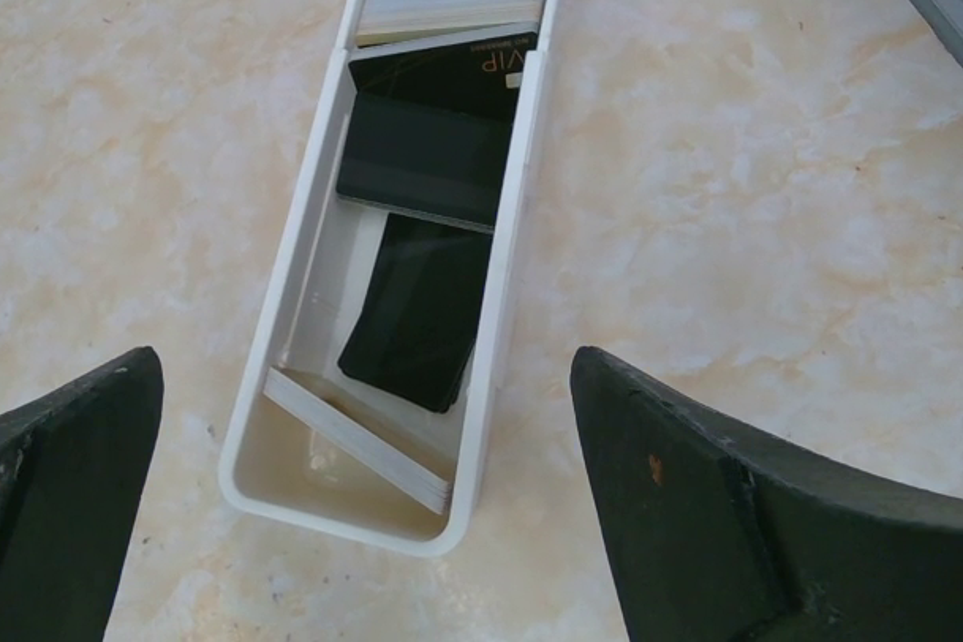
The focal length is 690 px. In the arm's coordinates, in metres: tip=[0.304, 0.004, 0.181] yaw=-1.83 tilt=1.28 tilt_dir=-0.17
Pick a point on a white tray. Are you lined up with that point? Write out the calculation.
White tray: at (293, 479)
Where the gripper would land if lowered vertically: (462, 436)
Offset right in the image ≈ -0.076 m
Offset up in the image ≈ -0.010 m
Image right, in the arm's axes = (cos(yaw), sin(yaw)) = (cos(-1.83), sin(-1.83)) = (-0.256, -0.967)
Image up, in the arm's axes = (-sin(yaw), cos(yaw)) = (0.967, -0.256)
Move = offset right * image right + offset up * image up = -0.076 * (-0.256, -0.967) + (-0.010) * (0.967, -0.256) = (0.010, 0.076) m
Goal = tip + move = (0.304, 0.004) + (0.010, 0.076) = (0.314, 0.080) m
Length of the move = sqrt(0.010^2 + 0.076^2) = 0.077 m
Lined up (within 0.02 m)? 0.077 >= 0.02, so no
